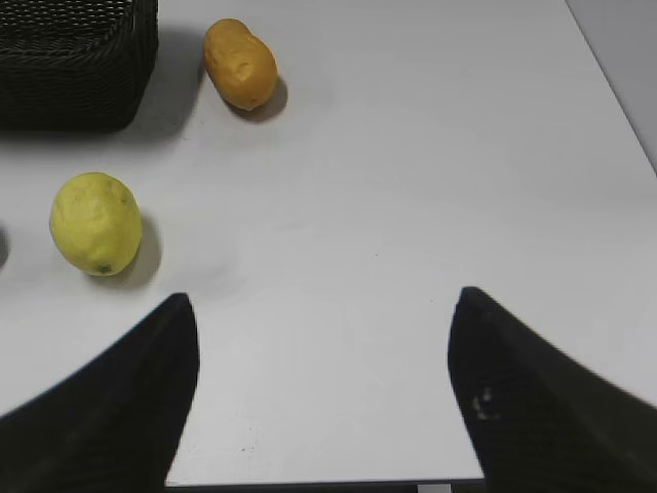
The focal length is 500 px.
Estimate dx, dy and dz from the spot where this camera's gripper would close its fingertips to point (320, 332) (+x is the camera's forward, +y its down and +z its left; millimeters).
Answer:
(234, 48, 6)

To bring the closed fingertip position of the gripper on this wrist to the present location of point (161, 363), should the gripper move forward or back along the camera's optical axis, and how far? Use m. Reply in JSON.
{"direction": "back", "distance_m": 0.027}

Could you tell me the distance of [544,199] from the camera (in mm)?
411

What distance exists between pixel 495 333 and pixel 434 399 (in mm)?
244

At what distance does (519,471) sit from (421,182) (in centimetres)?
35.6

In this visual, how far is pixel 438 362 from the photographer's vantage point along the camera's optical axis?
0.336 meters

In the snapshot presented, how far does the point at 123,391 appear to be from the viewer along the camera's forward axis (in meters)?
0.078

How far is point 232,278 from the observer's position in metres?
0.386

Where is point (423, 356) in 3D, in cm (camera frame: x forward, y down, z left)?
(33.9, 8.7, -6.2)

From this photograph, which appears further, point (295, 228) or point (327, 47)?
point (327, 47)

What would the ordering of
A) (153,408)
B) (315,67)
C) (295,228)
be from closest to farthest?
1. (153,408)
2. (295,228)
3. (315,67)

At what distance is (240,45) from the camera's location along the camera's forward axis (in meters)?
0.481

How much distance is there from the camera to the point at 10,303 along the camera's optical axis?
1.261 ft

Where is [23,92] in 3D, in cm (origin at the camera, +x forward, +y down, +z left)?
(42.1, -11.2, 25.5)

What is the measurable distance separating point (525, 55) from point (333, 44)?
0.204 metres

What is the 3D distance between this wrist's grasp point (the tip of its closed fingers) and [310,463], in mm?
216

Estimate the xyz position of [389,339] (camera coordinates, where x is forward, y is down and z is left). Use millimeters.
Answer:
(348, 77, -41)

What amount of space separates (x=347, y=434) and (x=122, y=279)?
208 mm

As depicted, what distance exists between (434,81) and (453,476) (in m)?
0.365

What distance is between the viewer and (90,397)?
0.075 m

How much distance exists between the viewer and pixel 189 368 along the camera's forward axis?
0.367 ft

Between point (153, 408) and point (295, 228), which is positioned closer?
point (153, 408)

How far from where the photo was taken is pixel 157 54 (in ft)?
1.860

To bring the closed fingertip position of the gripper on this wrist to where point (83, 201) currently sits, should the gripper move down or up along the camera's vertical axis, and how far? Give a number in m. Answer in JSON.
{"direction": "up", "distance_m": 0.044}

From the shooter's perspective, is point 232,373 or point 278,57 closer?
point 232,373

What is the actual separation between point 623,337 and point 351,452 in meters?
0.195

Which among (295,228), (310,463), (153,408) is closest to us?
(153,408)
